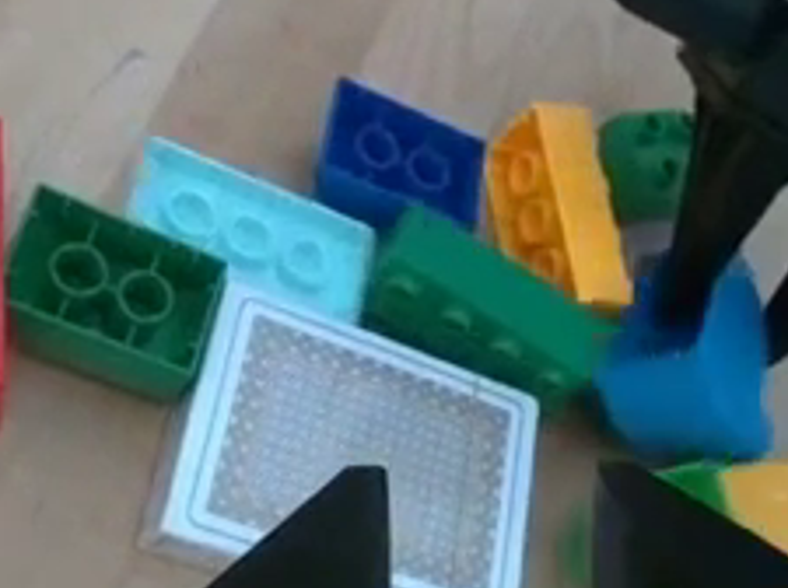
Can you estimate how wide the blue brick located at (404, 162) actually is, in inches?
1.9 inches wide.
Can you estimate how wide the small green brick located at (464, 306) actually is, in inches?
1.2 inches wide.
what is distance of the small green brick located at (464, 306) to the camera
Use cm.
The camera is 29.1 centimeters from the small green brick located at (464, 306).
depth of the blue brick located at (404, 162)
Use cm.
Approximately 31.5 centimeters.
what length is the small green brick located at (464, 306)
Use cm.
6.6 centimeters end to end.
